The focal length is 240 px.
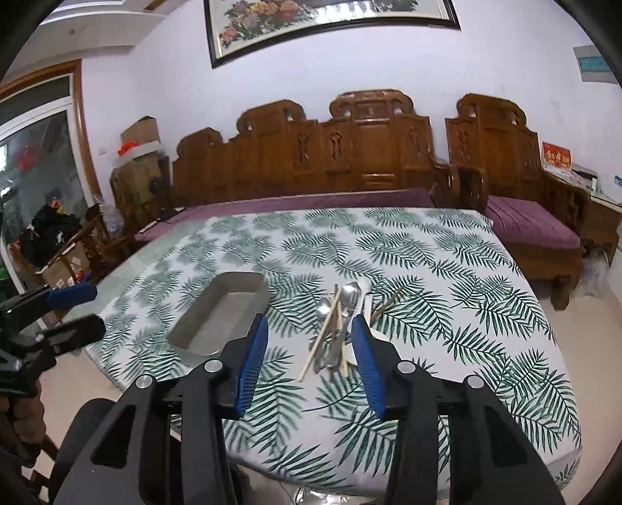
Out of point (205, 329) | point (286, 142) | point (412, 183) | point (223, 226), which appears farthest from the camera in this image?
point (286, 142)

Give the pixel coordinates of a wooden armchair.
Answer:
(525, 186)

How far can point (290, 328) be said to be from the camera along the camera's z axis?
398 millimetres

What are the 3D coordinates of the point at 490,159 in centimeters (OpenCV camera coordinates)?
(109.2, -62.1, 104.1)

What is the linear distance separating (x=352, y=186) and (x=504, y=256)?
108.2cm

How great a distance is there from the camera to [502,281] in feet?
1.264

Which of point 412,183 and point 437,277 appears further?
point 412,183

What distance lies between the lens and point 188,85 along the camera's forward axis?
143.3 centimetres

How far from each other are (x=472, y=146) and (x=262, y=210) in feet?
4.417

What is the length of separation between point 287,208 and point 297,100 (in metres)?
0.776

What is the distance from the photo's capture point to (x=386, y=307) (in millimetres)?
402

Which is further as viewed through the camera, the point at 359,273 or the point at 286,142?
the point at 286,142

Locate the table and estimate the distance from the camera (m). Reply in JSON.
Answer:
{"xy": [427, 272], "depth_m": 0.461}

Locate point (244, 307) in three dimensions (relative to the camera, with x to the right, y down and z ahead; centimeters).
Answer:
(-13.0, 9.0, 46.0)

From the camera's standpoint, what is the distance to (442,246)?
0.535 m

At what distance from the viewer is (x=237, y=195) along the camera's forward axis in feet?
5.558

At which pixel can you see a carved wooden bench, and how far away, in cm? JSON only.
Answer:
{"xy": [349, 163], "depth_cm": 137.1}

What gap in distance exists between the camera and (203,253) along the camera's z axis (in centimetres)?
72.5

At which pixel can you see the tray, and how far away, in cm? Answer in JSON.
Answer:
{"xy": [221, 314], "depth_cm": 45.1}

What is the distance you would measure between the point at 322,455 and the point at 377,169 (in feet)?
4.652

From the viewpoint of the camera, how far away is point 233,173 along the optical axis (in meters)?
1.655
